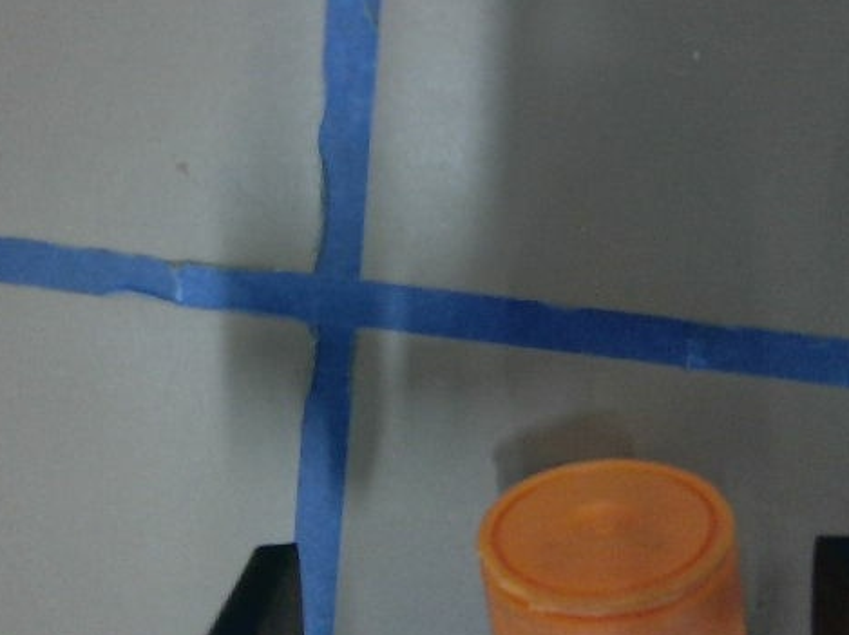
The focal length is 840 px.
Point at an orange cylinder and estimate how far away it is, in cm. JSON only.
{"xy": [607, 554], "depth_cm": 14.3}
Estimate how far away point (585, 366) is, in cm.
16.6
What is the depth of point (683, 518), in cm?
14.9
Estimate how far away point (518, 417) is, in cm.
16.9
